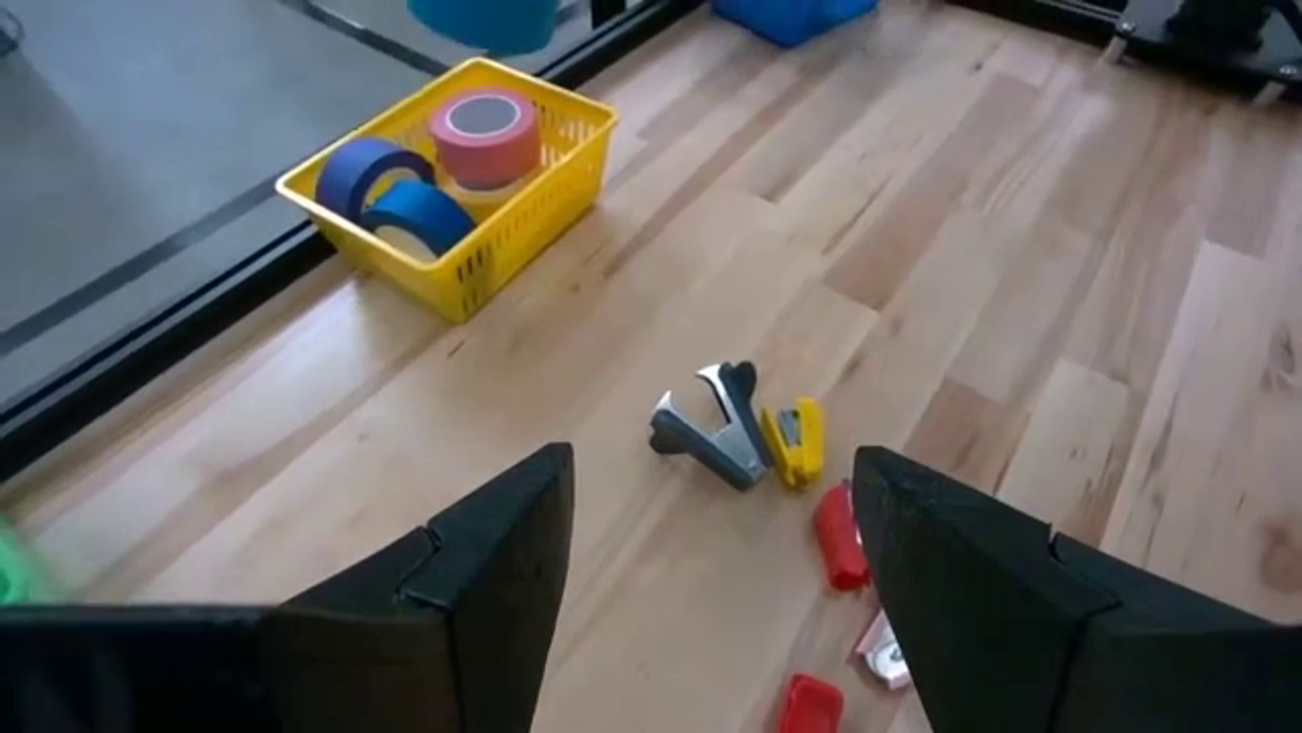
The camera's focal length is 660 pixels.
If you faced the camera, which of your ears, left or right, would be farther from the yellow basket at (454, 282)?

left

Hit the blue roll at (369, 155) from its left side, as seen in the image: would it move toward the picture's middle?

yes

